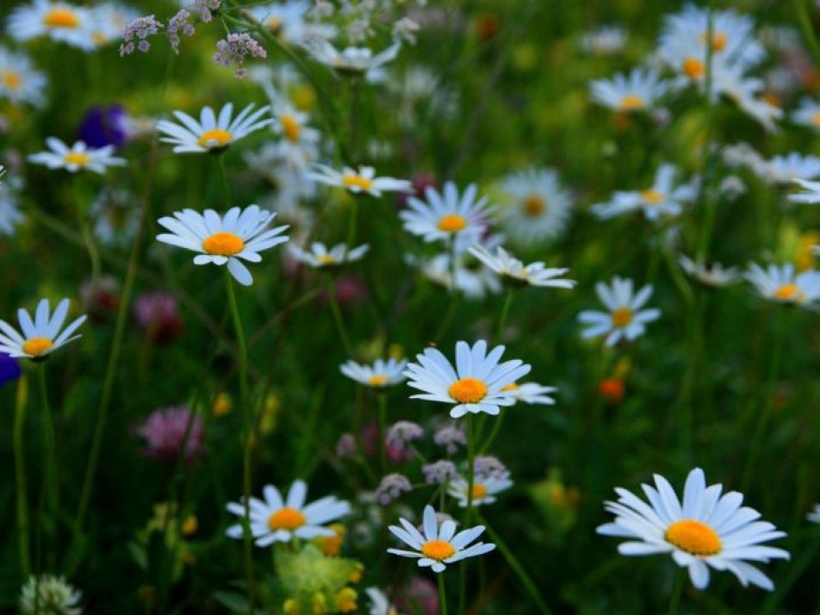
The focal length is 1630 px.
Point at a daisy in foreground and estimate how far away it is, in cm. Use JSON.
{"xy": [695, 530], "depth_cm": 41.0}
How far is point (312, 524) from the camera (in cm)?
53.2
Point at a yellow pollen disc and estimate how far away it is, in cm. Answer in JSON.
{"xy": [693, 537], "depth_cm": 40.6}
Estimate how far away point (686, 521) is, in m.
0.415
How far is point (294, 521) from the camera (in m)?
0.530
